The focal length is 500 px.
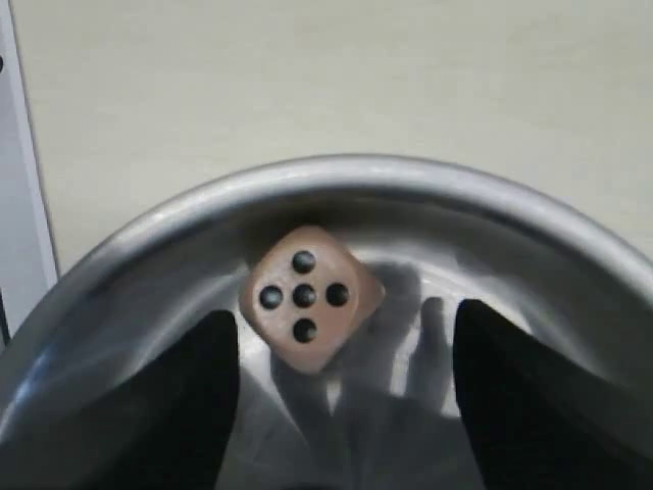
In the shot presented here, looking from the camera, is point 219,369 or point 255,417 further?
point 255,417

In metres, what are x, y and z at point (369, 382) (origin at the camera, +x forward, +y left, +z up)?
(0.147, -0.013, -0.046)

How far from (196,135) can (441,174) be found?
0.283 ft

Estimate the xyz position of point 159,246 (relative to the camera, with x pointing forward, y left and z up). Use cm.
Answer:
(11.5, 3.8, -0.5)

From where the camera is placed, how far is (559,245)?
0.107 meters

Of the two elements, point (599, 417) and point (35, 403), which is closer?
point (599, 417)

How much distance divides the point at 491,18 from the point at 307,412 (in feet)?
0.435

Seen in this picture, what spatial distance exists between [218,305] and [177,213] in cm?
4.4

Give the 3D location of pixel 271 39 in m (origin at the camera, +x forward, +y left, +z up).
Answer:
(0.163, 0.017, 0.060)

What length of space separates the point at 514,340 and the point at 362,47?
10.5cm

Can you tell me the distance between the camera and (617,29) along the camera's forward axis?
15.6 centimetres

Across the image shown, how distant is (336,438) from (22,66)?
0.510 ft

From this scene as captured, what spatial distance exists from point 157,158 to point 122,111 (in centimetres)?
2.0

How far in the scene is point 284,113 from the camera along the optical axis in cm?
16.0

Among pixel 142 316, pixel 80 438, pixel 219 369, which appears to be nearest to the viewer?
pixel 80 438

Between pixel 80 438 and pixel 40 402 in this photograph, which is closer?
pixel 80 438

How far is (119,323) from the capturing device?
12.9 cm

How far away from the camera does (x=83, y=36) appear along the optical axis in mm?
168

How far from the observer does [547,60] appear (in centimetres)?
15.6

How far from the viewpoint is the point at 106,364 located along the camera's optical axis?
13.3 centimetres

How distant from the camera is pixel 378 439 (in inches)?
5.70

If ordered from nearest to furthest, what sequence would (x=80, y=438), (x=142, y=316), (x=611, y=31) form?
(x=80, y=438) → (x=142, y=316) → (x=611, y=31)

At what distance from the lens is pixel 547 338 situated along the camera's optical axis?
0.140m
